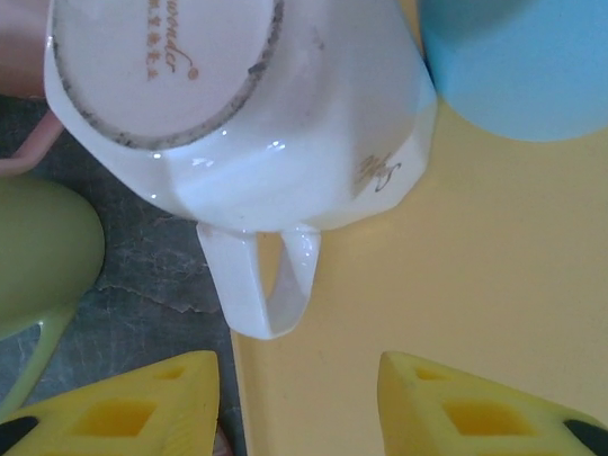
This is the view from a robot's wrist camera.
Someone facing the camera is told to glance toward the light blue mug at 537,27. With 12 o'clock straight ahead, should they glance nearer 9 o'clock or 3 o'clock?
9 o'clock.

Suppose a gust pushed the white mug at 244,80 rightward in the camera's view. Would that bring it nearer to the light blue mug at 537,27 side to side?
Yes.

